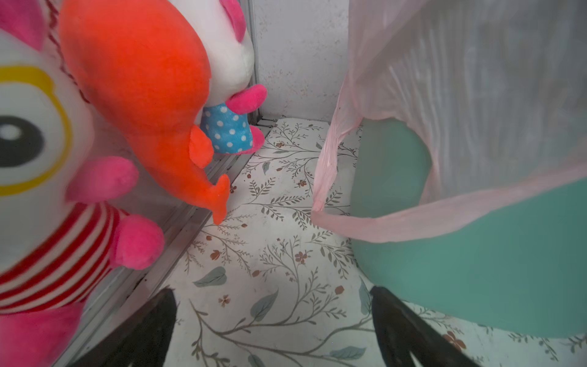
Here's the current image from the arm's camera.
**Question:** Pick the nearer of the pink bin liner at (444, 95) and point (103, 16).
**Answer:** pink bin liner at (444, 95)

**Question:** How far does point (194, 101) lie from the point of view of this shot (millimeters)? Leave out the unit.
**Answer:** 169

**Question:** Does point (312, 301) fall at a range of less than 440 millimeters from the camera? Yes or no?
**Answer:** yes

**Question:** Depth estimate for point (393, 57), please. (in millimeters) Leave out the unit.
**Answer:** 94

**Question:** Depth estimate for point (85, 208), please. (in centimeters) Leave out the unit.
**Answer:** 13.4

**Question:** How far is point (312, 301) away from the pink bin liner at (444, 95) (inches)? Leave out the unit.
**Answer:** 7.0

